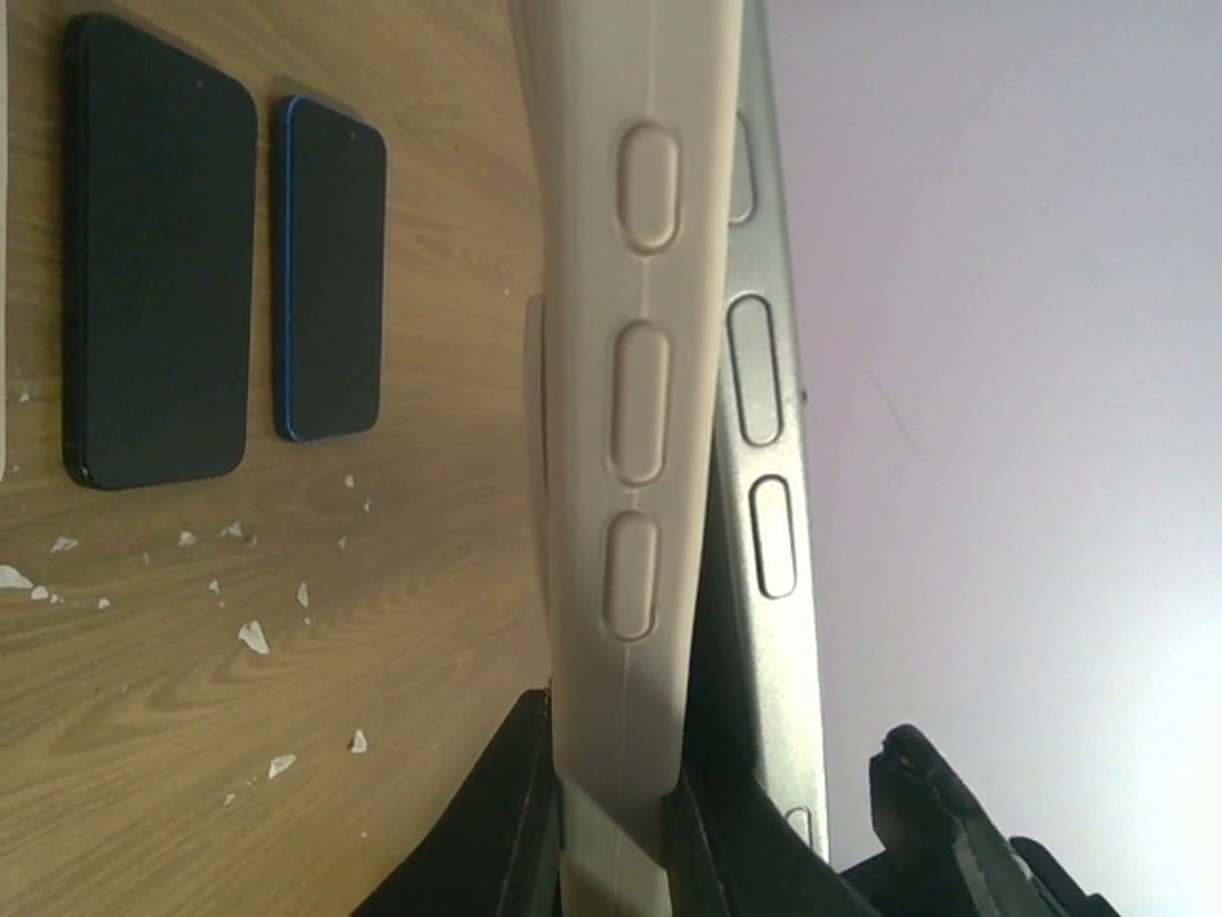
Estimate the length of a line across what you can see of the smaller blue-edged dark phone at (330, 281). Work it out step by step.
True size ≈ 14.5 cm
Opposite edges: (330, 107), (330, 436)
Size in the image = 436 - 107 = 329 px
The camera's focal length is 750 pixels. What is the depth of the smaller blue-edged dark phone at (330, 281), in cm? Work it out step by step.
Depth = focal length * true size / size in the image = 750 * 14.5 / 329 = 33.1 cm
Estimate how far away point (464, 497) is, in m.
0.52
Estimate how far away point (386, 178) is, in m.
0.37
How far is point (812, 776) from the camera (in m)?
0.08
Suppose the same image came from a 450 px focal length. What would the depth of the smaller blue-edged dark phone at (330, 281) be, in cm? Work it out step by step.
Depth = focal length * true size / size in the image = 450 * 14.5 / 329 = 19.8 cm
